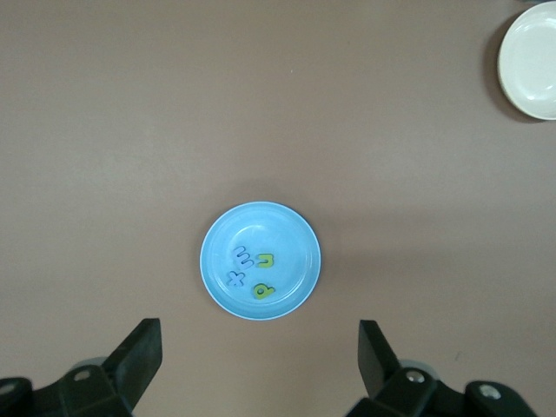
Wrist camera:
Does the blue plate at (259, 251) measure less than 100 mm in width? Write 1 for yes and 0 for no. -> 0
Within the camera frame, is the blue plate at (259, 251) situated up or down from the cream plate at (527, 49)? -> Down
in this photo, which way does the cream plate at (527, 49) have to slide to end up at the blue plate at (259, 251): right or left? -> Left
